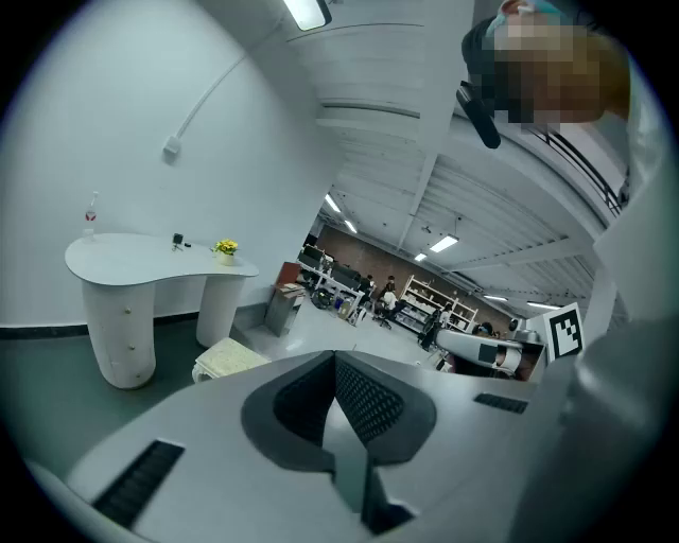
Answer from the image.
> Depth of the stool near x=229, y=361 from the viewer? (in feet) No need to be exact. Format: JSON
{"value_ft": 2}
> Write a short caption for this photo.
A fisheye view from a robot gripper shows a white table against a wall beside a busy open workshop.
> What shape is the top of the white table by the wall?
It has a curved, kidney-like shape with rounded ends.
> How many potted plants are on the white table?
There is one potted plant on the table.
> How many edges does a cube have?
Twelve edges
